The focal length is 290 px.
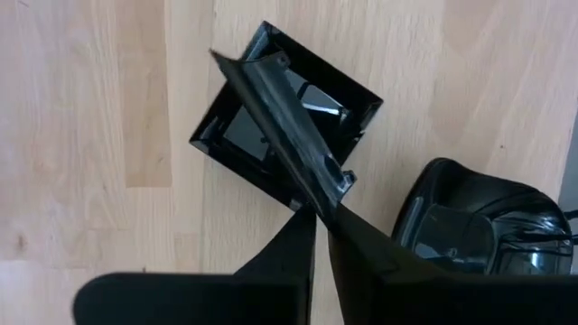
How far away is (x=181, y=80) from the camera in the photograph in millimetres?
288

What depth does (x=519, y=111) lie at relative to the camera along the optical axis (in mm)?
152

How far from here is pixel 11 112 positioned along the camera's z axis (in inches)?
11.26

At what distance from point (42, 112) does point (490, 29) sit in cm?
37.6

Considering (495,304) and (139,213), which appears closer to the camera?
(495,304)

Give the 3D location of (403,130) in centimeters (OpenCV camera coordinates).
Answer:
(5.9, -1.8, 15.2)

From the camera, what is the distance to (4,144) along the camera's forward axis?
29.0 centimetres

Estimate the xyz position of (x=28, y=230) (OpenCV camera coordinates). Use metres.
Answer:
(-0.274, 0.069, 0.302)

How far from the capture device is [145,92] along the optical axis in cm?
28.8

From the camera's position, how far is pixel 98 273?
31.0 cm

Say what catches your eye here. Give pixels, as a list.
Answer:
- square plate (246, 135)

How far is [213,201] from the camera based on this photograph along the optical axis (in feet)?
0.999

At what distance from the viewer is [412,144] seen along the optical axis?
6.03 inches

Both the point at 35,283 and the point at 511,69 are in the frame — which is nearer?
the point at 511,69

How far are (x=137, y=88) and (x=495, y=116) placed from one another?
0.297 m

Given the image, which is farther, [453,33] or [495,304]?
[453,33]

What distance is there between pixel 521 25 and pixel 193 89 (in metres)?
0.257

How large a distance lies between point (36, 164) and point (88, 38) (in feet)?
0.453
